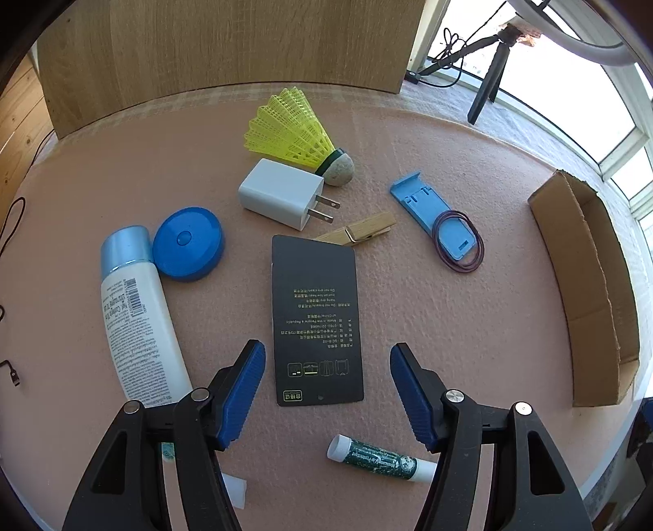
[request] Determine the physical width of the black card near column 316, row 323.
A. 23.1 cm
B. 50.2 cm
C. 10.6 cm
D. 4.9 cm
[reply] D. 4.9 cm
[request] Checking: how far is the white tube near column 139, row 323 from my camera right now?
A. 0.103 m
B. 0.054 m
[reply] A. 0.103 m
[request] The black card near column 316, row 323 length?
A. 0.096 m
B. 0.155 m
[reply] A. 0.096 m
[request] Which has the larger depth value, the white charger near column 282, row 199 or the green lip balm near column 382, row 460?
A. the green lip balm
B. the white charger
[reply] B. the white charger
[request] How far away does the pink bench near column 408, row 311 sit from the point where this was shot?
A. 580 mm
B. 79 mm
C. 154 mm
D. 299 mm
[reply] C. 154 mm
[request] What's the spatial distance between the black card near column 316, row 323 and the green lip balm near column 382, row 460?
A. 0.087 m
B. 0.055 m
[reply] A. 0.087 m
